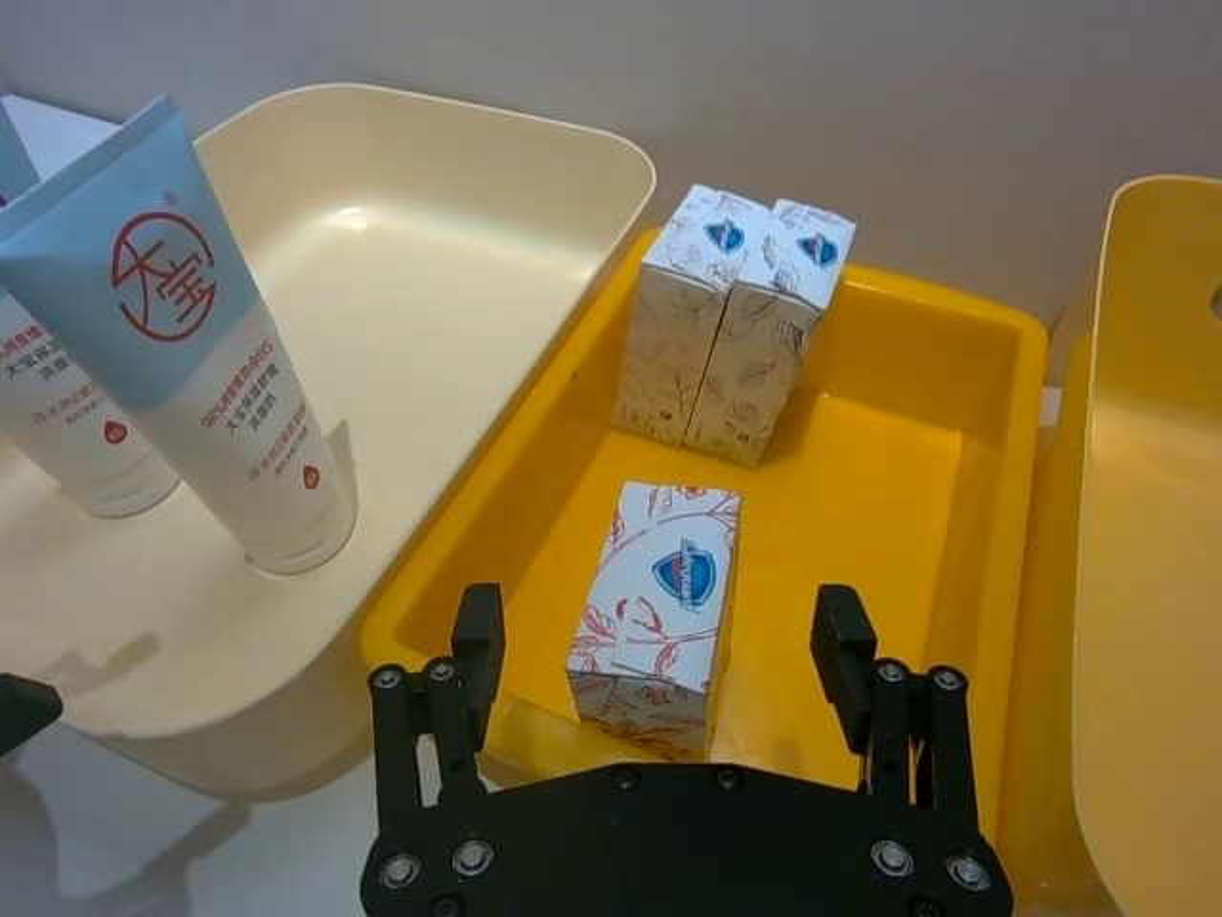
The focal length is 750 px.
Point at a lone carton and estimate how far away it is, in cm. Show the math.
Pixel: (659, 593)
Edges: (630, 736), (671, 485)
Size in the image = √((671 - 630)² + (736 - 485)²) = 254 px
True size ≈ 6.9 cm
Depth = focal length × true size / size in the image = 750 × 6.9 / 254 = 20.4 cm
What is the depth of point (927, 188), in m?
0.346
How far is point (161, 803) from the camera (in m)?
0.260
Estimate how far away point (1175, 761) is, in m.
0.271
